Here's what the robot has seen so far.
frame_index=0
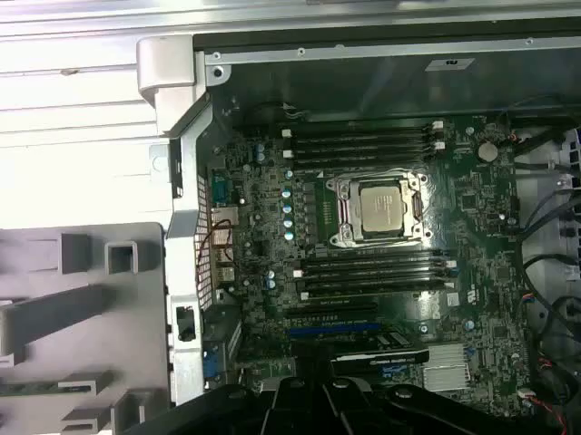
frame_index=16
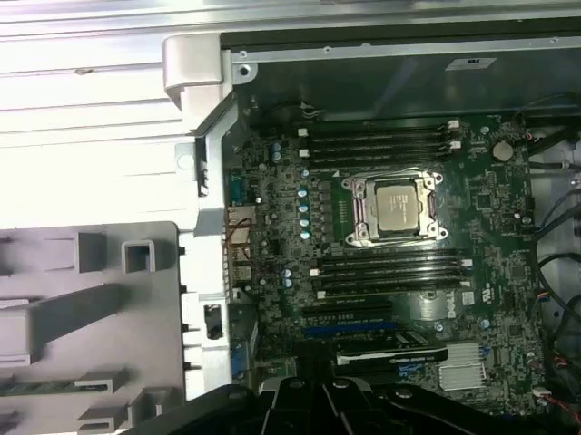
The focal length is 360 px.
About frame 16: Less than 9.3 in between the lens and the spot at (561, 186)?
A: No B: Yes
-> A: No
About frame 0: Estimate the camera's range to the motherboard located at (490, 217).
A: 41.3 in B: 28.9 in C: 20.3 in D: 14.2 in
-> D: 14.2 in
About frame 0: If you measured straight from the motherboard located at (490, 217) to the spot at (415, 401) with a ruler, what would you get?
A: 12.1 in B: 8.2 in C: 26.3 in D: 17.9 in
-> A: 12.1 in
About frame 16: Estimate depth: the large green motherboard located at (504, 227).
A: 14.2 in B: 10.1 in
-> A: 14.2 in
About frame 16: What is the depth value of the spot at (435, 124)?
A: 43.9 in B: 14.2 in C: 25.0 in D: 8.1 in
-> B: 14.2 in
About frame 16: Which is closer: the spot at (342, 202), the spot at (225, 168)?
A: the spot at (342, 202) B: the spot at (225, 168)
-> B: the spot at (225, 168)
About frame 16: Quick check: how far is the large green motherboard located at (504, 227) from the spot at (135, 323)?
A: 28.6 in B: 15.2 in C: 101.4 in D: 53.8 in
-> B: 15.2 in
